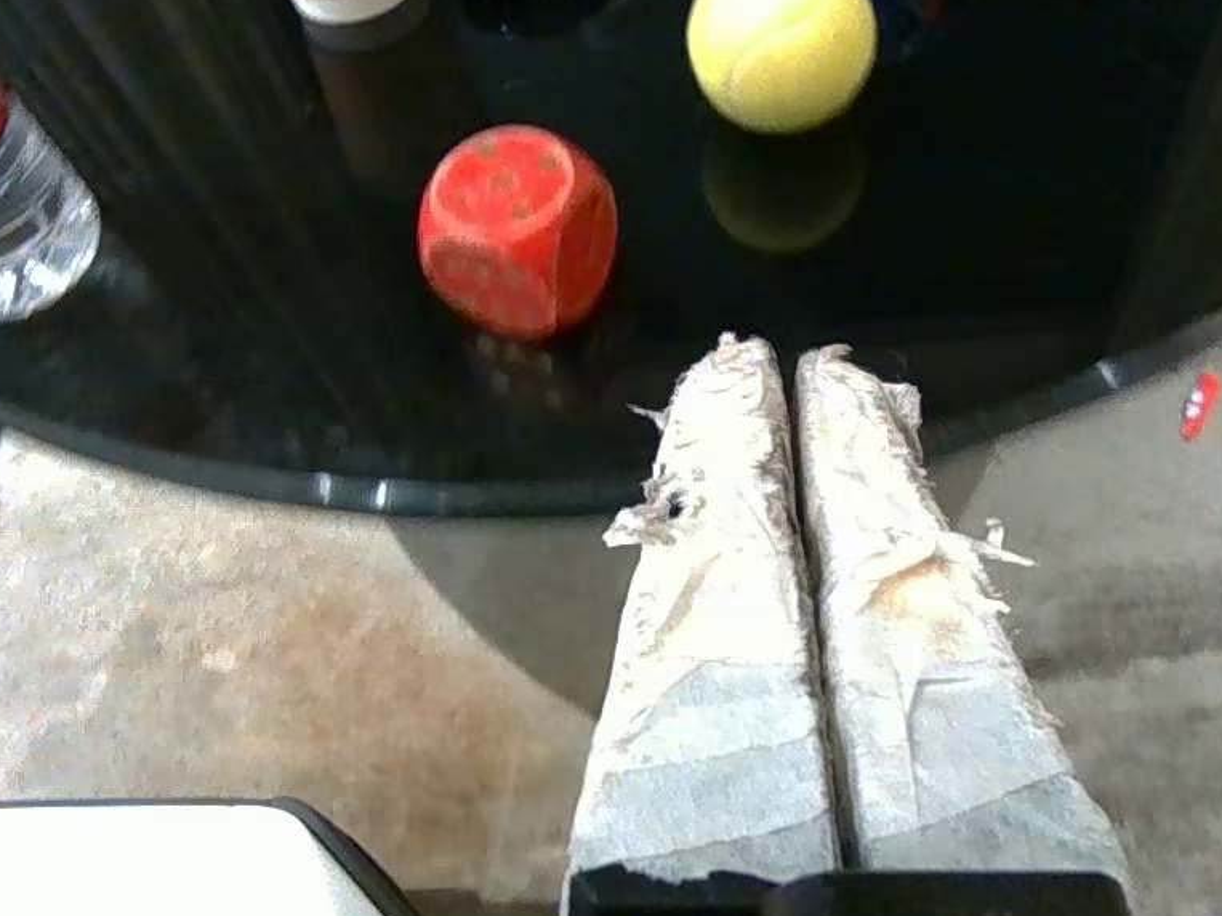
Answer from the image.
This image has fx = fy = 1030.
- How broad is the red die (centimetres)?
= 6.3
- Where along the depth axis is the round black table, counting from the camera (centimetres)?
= 34.2
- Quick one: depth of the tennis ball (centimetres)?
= 34.1
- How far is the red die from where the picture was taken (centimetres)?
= 30.9
